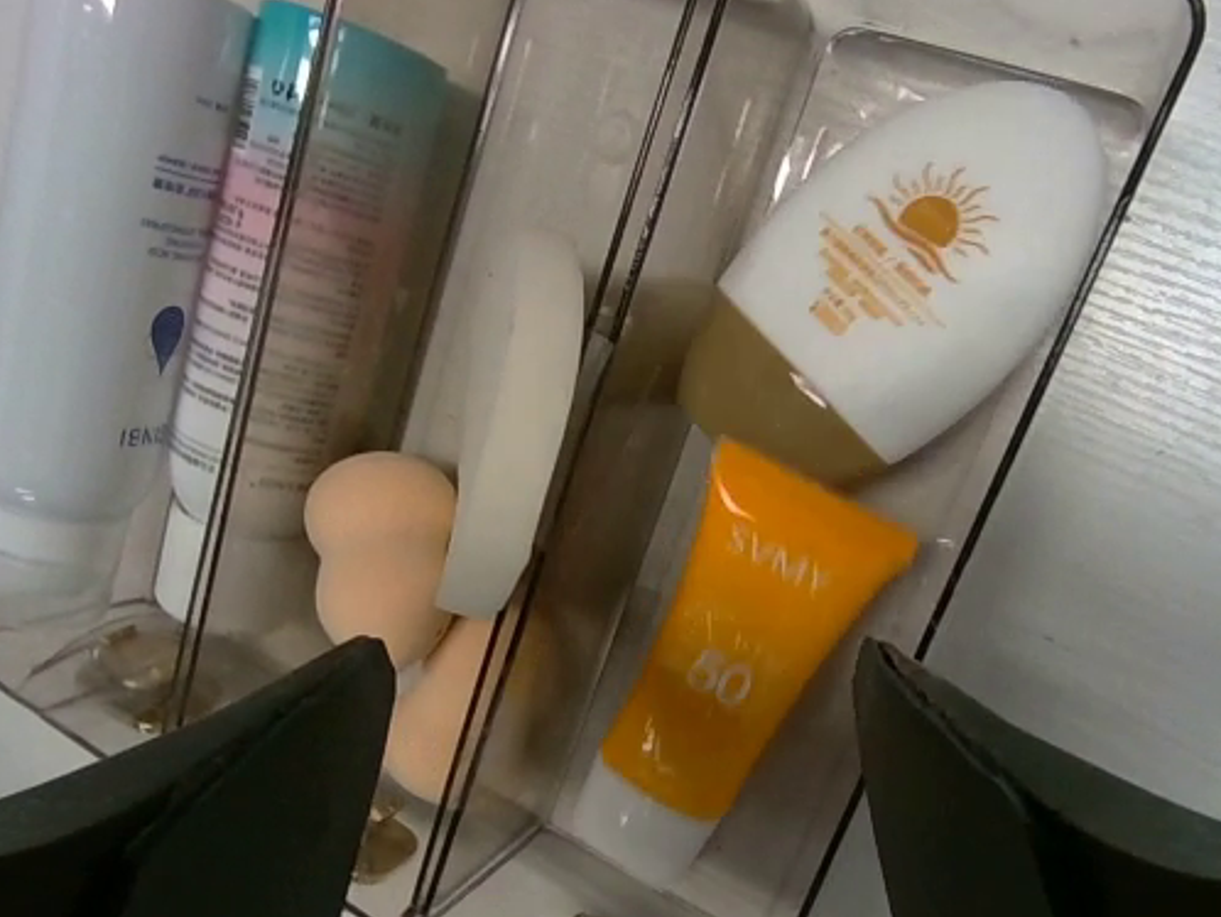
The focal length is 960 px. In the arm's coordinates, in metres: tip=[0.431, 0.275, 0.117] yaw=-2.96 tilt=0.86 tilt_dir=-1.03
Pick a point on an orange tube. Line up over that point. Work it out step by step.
Orange tube: at (749, 650)
Where the gripper would land: (742, 607)
Error right in the picture ≈ 0.000 m
Error up in the picture ≈ -0.010 m
Picture right, in the arm's axes = (cos(yaw), sin(yaw)) = (cos(-2.96), sin(-2.96)) = (-0.984, -0.181)
Picture up, in the arm's axes = (-sin(yaw), cos(yaw)) = (0.181, -0.984)
Move = error right × picture right + error up × picture up = 0.000 × (-0.984, -0.181) + (-0.010) × (0.181, -0.984) = (-0.002, 0.010) m
Target = tip + move = (0.431, 0.275) + (-0.002, 0.010) = (0.429, 0.285) m
Distance to move = √((-0.002)² + 0.010²) = 0.010 m
Lined up already (within 0.02 m)? 0.010 < 0.02, so yes
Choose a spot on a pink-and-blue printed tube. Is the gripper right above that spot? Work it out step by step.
Pink-and-blue printed tube: at (283, 270)
Where the gripper would land: (742, 607)
Error right in the picture ≈ -0.109 m
Error up in the picture ≈ 0.075 m
Picture right, in the arm's axes = (cos(yaw), sin(yaw)) = (cos(-2.96), sin(-2.96)) = (-0.984, -0.181)
Picture up, in the arm's axes = (-sin(yaw), cos(yaw)) = (0.181, -0.984)
Move = error right × picture right + error up × picture up = -0.109 × (-0.984, -0.181) + 0.075 × (0.181, -0.984) = (0.121, -0.054) m
Target = tip + move = (0.431, 0.275) + (0.121, -0.054) = (0.552, 0.221) m
Distance to move = √(0.121² + (-0.054)²) = 0.133 m
Lined up (within 0.02 m)? 0.133 ≥ 0.02, so no
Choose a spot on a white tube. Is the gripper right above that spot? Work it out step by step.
White tube: at (99, 248)
Where the gripper would land: (742, 607)
Error right in the picture ≈ -0.140 m
Error up in the picture ≈ 0.078 m
Picture right, in the arm's axes = (cos(yaw), sin(yaw)) = (cos(-2.96), sin(-2.96)) = (-0.984, -0.181)
Picture up, in the arm's axes = (-sin(yaw), cos(yaw)) = (0.181, -0.984)
Move = error right × picture right + error up × picture up = -0.140 × (-0.984, -0.181) + 0.078 × (0.181, -0.984) = (0.152, -0.051) m
Target = tip + move = (0.431, 0.275) + (0.152, -0.051) = (0.583, 0.224) m
Distance to move = √(0.152² + (-0.051)²) = 0.160 m
Lined up (within 0.02 m)? 0.160 ≥ 0.02, so no
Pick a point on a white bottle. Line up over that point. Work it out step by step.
White bottle: at (932, 248)
Where the gripper would land: (742, 607)
Error right in the picture ≈ 0.037 m
Error up in the picture ≈ 0.074 m
Picture right, in the arm's axes = (cos(yaw), sin(yaw)) = (cos(-2.96), sin(-2.96)) = (-0.984, -0.181)
Picture up, in the arm's axes = (-sin(yaw), cos(yaw)) = (0.181, -0.984)
Move = error right × picture right + error up × picture up = 0.037 × (-0.984, -0.181) + 0.074 × (0.181, -0.984) = (-0.023, -0.080) m
Target = tip + move = (0.431, 0.275) + (-0.023, -0.080) = (0.408, 0.195) m
Distance to move = √((-0.023)² + (-0.080)²) = 0.083 m
Lined up already (within 0.02 m)? 0.083 ≥ 0.02, so no
